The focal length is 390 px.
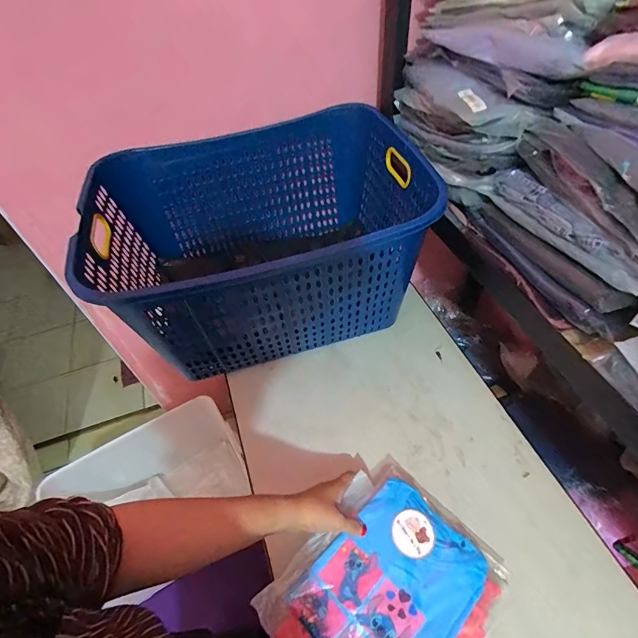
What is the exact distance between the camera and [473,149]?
603 mm

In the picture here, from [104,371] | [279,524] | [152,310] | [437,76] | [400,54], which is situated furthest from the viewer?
[104,371]

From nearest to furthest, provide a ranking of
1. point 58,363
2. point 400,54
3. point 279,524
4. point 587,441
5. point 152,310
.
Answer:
point 279,524, point 152,310, point 400,54, point 587,441, point 58,363

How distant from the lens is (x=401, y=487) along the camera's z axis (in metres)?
0.568

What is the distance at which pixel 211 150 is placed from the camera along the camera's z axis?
775 millimetres

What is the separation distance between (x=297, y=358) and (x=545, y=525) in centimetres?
48.0

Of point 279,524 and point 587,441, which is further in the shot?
point 587,441

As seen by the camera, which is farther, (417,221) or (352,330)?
(352,330)

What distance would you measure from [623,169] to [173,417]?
119.5cm

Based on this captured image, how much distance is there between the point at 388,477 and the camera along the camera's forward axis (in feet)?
1.910

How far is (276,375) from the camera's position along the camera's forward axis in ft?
2.407

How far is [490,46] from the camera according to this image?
55.9 centimetres

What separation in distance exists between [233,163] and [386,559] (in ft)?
2.502

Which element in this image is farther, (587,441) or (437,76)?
(587,441)

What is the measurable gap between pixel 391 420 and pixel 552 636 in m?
0.342

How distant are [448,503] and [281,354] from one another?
1.245 ft

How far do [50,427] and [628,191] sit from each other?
1.789 meters

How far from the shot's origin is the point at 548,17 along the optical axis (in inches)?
18.58

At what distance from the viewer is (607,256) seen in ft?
1.571

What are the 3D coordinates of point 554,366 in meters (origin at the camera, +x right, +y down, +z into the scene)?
(0.651, 0.132, 1.069)

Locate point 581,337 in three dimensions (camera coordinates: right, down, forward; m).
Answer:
(0.372, 0.026, 0.549)

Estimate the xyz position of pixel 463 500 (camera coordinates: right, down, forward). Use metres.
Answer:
(0.225, 0.282, 0.602)

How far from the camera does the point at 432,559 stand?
51.7cm
